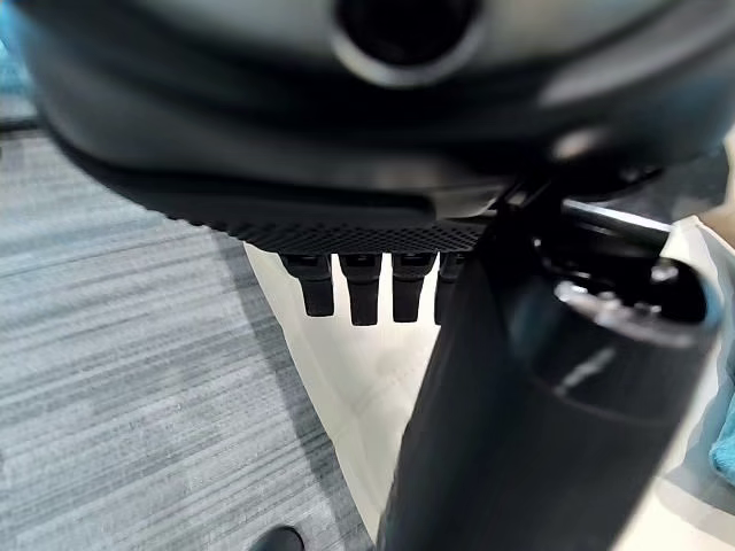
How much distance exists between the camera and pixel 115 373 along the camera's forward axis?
22.42 inches

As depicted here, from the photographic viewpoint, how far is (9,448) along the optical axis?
1.613 feet

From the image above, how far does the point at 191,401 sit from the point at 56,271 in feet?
1.109

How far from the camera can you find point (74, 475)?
1.640 feet

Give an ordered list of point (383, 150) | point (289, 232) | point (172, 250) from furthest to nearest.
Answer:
point (172, 250)
point (289, 232)
point (383, 150)

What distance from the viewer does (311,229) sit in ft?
0.252

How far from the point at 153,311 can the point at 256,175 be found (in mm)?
694

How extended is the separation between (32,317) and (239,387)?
13.94 inches

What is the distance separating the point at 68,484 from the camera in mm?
494

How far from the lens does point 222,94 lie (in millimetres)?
47

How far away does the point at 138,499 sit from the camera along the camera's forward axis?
0.509 m

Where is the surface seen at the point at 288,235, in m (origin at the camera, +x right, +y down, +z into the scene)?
(-0.022, -0.012, 0.081)

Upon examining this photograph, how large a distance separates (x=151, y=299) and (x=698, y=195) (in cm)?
74.9

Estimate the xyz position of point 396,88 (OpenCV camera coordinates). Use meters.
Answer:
(0.002, -0.027, 0.046)

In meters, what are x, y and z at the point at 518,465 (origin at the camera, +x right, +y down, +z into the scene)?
(0.023, 0.031, 0.061)

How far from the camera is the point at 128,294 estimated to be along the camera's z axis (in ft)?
2.063

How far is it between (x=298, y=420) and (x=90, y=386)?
33.1 cm

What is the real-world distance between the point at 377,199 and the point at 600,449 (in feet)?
0.181

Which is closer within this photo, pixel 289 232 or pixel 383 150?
pixel 383 150

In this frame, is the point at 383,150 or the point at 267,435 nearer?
the point at 383,150

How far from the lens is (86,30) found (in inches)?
1.58

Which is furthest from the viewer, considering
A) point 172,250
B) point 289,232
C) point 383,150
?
point 172,250

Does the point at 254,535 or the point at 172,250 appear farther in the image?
the point at 172,250
